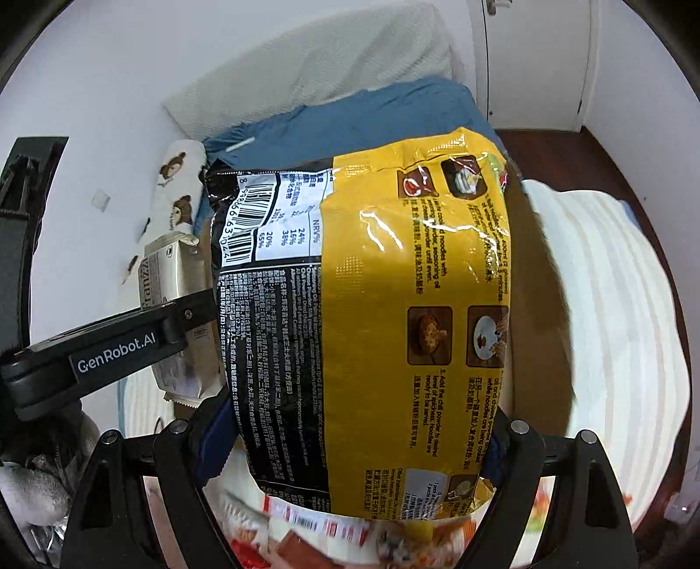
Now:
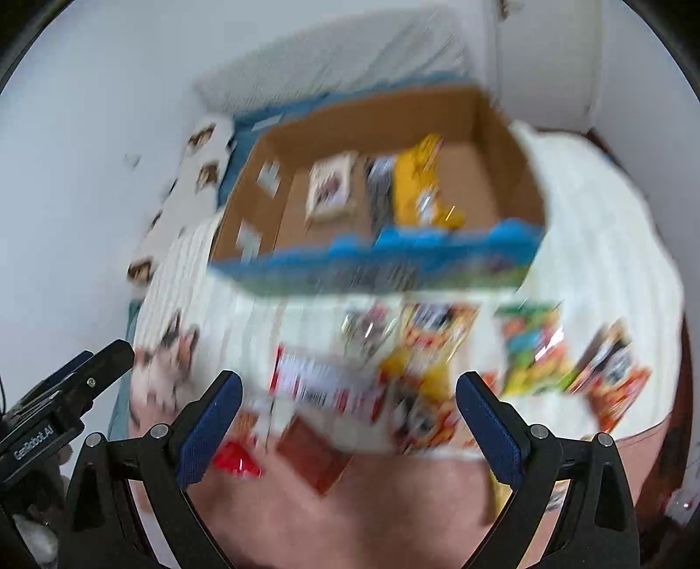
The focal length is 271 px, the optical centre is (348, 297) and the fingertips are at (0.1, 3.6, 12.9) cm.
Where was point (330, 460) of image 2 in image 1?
[325, 564]
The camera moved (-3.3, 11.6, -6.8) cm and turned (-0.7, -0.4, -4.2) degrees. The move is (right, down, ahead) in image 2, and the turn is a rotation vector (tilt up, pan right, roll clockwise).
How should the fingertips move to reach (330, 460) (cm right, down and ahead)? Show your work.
In image 1: (325, 564)
Lens distortion: too large to triangulate
Estimated depth ≈ 26.3 cm
Right of the camera ≈ -2.1 cm
Down from the camera ≈ 18.1 cm
Offset = (right, down, depth) − fingertips = (-2.1, 18.1, 26.3) − (0.1, 3.6, 12.9) = (-2.2, 14.5, 13.4) cm
Is that point where the fingertips would close? no
